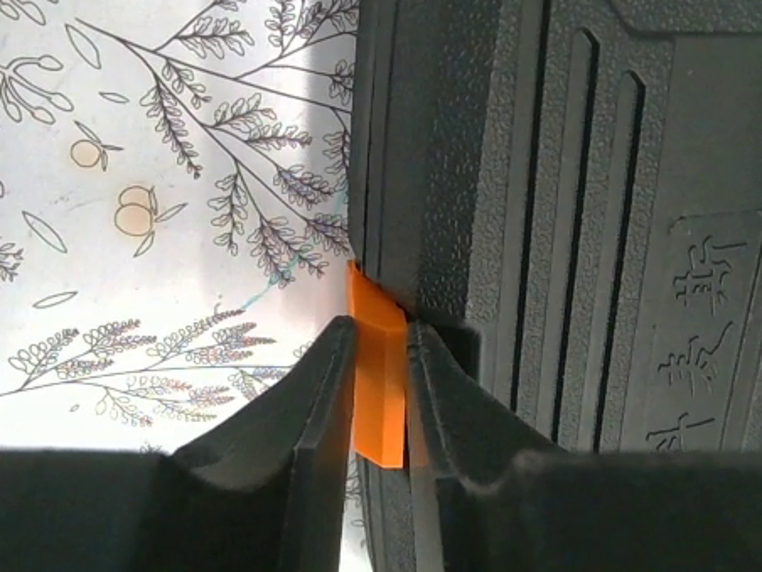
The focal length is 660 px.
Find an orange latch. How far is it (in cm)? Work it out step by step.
Position in the image: (380, 318)
Edges: (375, 286), (382, 467)
Apparent size = √((382 − 375)² + (467 − 286)²) = 181 px
Physical size ≈ 4.1 cm
Distance = focal length × physical size ÷ apparent size = 660 × 4.1 ÷ 181 = 15.0 cm
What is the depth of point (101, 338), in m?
0.179
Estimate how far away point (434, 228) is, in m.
0.137
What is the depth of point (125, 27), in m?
0.156
